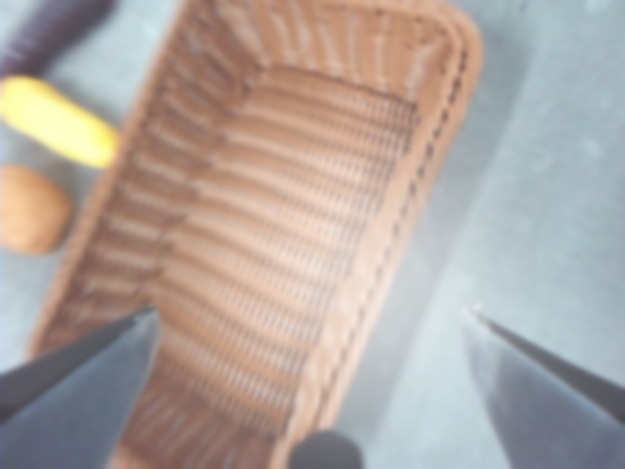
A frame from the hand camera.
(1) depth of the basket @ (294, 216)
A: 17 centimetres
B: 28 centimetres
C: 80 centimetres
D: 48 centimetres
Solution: B
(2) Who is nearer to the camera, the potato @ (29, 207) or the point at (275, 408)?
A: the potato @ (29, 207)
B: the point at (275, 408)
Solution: B
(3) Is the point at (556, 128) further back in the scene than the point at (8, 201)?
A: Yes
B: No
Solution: B
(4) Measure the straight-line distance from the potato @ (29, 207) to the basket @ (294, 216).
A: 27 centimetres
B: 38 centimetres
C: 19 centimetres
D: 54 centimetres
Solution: C
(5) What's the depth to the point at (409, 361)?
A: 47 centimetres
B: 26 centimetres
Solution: B
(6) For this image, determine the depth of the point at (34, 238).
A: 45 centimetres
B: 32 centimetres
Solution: B
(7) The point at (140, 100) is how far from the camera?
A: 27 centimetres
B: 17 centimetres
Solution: A
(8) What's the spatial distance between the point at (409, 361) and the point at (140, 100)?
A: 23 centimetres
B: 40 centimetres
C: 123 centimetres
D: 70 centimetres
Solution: A
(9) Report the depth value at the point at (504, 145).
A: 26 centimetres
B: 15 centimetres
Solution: A
